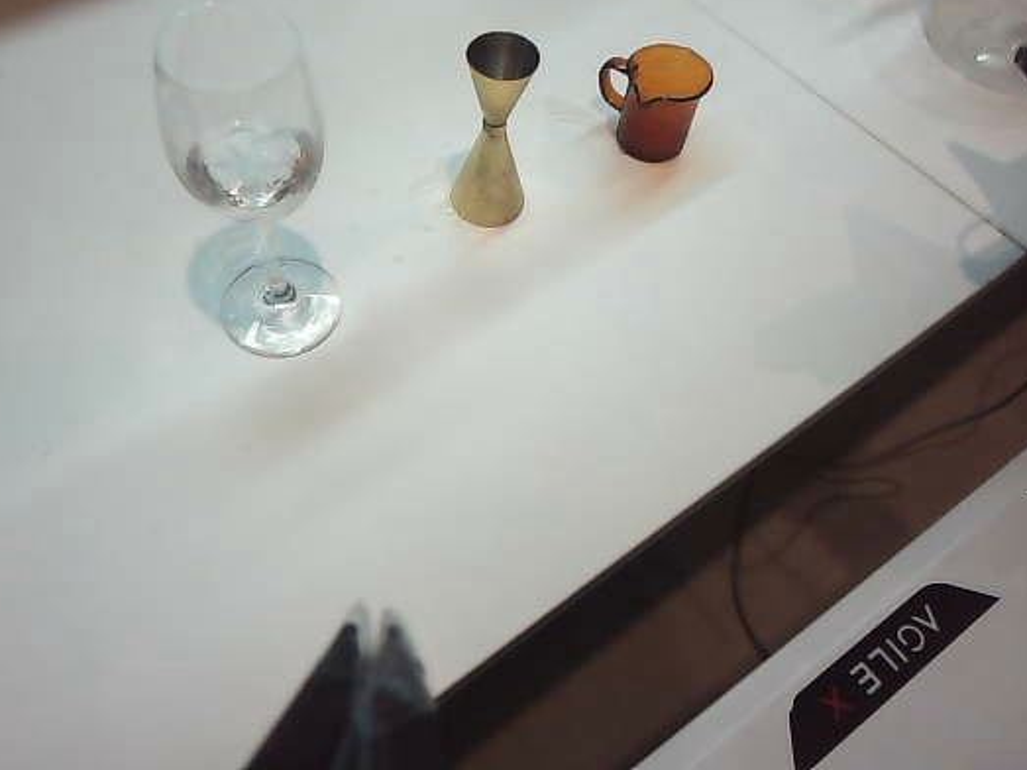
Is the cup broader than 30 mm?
Yes.

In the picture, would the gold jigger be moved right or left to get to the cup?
right

